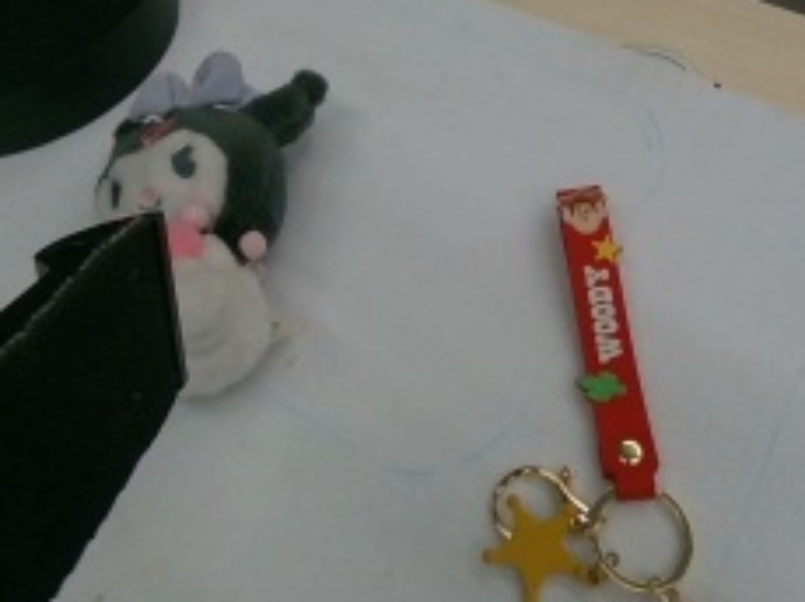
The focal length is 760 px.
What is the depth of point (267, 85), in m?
0.340
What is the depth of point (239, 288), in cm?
23.1
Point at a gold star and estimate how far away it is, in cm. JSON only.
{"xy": [533, 551], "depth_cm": 21.4}
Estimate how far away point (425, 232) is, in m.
0.285
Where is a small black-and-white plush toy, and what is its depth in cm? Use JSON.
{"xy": [204, 134], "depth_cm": 25.1}
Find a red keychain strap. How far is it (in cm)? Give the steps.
Position in the image: (610, 383)
Opposite edges: (578, 191), (631, 498)
Apparent size = sqrt((631 - 578)^2 + (498 - 191)^2) = 312 px
True size: about 10.3 cm
Depth = focal length * true size / apparent size = 760 * 10.3 / 312 = 25.1 cm
